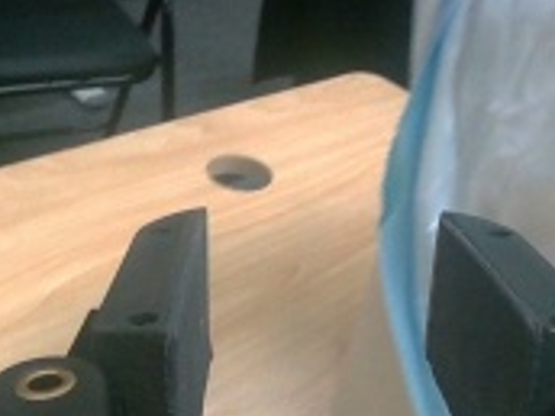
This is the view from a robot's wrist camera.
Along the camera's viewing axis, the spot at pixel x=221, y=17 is 234.5 centimeters out.
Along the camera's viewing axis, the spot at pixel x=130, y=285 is 8.6 centimeters out.
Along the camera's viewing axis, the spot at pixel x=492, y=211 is 19.7 centimeters out.
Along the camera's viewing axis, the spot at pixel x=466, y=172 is 19.9 centimeters out.
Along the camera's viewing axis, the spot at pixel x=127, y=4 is 230.4 centimeters out.
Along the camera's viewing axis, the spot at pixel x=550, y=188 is 18.4 centimeters out.
